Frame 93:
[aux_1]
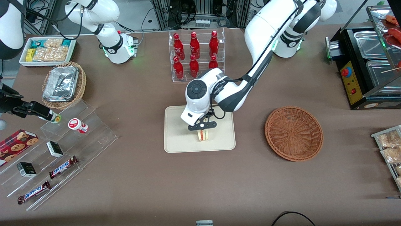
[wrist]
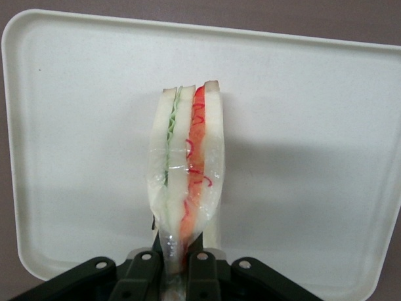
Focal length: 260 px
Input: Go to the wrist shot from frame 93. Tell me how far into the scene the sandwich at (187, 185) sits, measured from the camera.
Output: 15.5 cm.
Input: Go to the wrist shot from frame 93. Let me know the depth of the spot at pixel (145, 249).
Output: 12.3 cm.
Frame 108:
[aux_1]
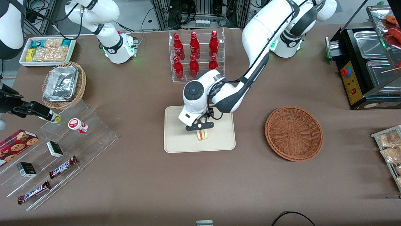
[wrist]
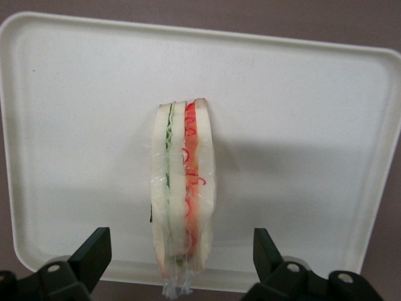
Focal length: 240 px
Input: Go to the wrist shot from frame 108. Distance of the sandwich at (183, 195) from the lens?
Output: 17.7 cm.
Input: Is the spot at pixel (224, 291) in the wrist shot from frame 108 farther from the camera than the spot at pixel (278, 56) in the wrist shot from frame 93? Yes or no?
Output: Yes.
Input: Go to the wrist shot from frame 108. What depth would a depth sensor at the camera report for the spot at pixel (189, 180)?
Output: 18.4 cm.
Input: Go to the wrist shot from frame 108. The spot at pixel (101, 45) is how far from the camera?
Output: 22.5 cm.
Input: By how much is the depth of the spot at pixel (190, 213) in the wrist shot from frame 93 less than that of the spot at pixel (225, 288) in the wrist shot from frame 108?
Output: 13.3 cm.
